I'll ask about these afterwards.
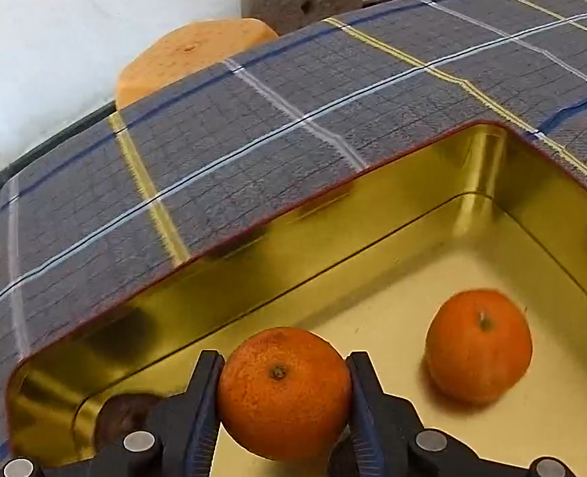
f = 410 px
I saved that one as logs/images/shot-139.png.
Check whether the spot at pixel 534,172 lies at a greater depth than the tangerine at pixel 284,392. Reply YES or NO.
YES

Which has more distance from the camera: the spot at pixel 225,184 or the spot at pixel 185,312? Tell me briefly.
Farther: the spot at pixel 225,184

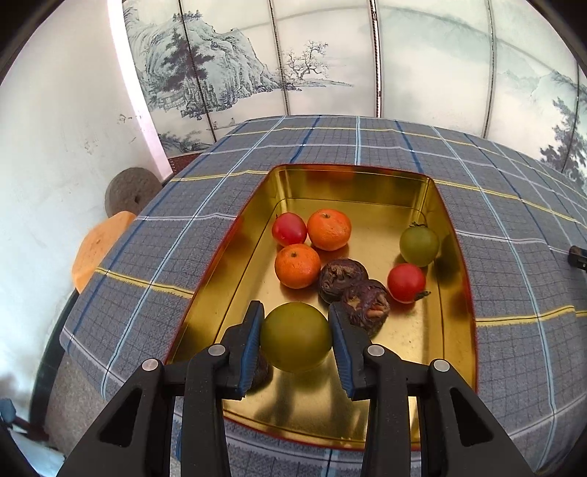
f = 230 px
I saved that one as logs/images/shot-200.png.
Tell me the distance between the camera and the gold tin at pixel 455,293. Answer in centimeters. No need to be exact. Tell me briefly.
Maybe 13 centimetres.

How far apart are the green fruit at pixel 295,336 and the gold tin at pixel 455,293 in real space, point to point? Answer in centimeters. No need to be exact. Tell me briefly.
Approximately 12 centimetres.

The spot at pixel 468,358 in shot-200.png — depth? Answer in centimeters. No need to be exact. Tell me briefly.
Somewhere near 9 centimetres.

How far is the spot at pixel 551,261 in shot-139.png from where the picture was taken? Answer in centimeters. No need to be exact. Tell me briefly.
About 16 centimetres from the camera.

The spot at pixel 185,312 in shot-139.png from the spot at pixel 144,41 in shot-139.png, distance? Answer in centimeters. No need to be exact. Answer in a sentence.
I'd say 144 centimetres.

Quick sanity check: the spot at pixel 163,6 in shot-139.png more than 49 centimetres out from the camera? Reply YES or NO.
YES

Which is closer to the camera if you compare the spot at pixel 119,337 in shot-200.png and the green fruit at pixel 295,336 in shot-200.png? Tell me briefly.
Should be the green fruit at pixel 295,336 in shot-200.png.

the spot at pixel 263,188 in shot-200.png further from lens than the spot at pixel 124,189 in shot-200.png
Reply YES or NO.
NO

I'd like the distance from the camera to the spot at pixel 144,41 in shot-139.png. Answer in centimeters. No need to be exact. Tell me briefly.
129 centimetres, roughly.

